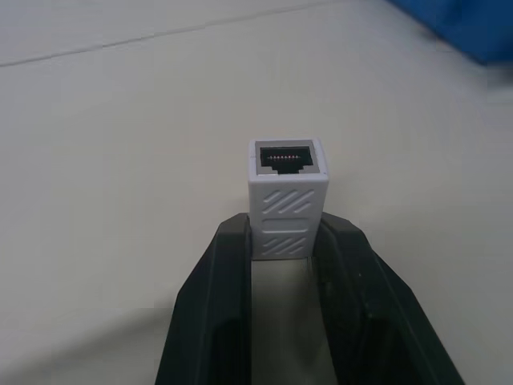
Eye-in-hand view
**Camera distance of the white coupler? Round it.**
8 cm

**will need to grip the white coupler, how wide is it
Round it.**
2 cm

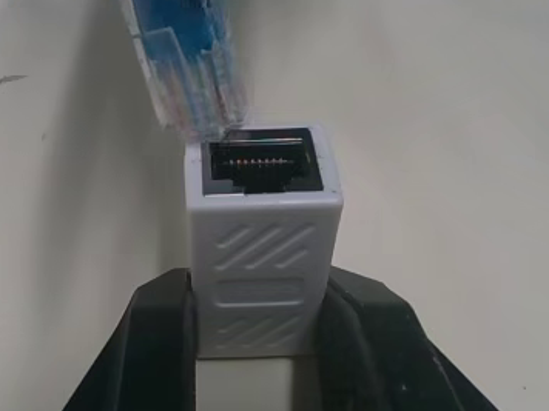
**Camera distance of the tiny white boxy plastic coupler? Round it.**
8 cm

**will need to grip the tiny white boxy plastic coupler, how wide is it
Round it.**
2 cm

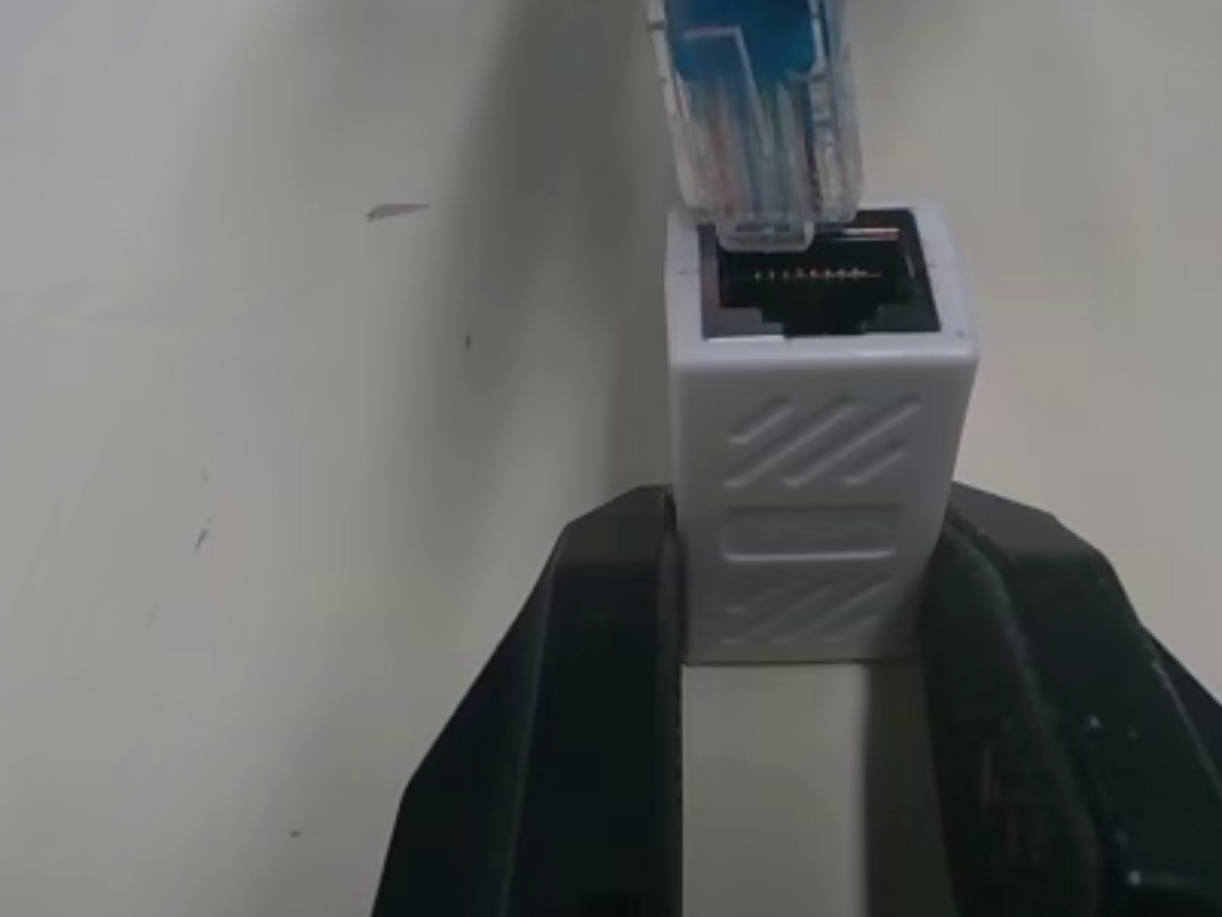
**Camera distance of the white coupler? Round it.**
8 cm

